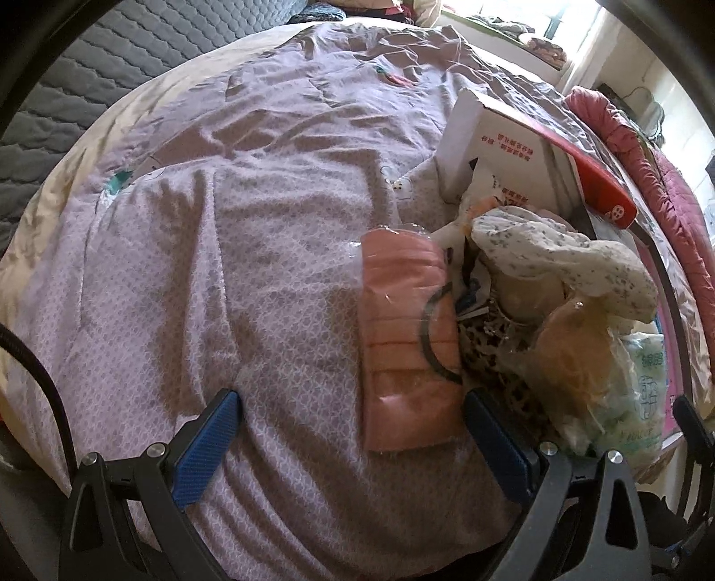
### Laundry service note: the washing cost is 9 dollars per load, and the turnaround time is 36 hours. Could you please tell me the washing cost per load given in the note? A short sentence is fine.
The washing cost is 9 dollars per load.

### Can you tell if the speckled white cloth at pixel (558,250) is closer to the camera than the pink wrapped packet at pixel (402,339)? Return JSON.
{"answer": true}

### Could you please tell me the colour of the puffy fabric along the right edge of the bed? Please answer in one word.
Pink

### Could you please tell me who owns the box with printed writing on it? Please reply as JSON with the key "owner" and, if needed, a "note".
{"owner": null, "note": "The photo does not show who owns the box."}

### Say whether the lilac bedspread at pixel (223,267) is located less than 20 centimeters from the camera that shot this. Return JSON.
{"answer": true}

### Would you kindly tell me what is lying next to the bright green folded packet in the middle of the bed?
The folded packet in the middle of the bed is actually a peachy pink, not bright green, and a pile of assorted items lies next to it.

